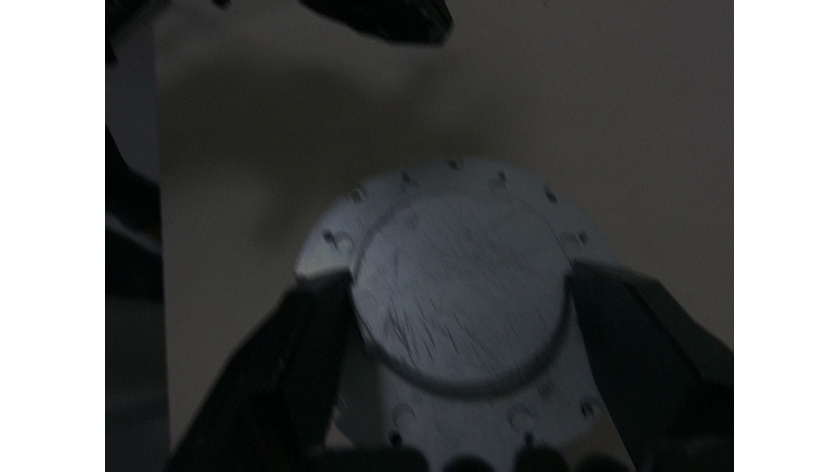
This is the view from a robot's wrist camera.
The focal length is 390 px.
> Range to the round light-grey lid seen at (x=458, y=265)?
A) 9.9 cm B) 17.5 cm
A
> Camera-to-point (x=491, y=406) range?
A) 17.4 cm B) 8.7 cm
B
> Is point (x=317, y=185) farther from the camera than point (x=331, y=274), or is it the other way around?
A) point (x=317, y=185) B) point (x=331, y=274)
A
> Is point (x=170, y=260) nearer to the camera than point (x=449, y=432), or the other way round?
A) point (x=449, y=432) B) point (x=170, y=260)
A
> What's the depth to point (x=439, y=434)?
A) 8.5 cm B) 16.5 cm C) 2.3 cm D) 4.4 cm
A
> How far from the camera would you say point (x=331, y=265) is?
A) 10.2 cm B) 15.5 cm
A
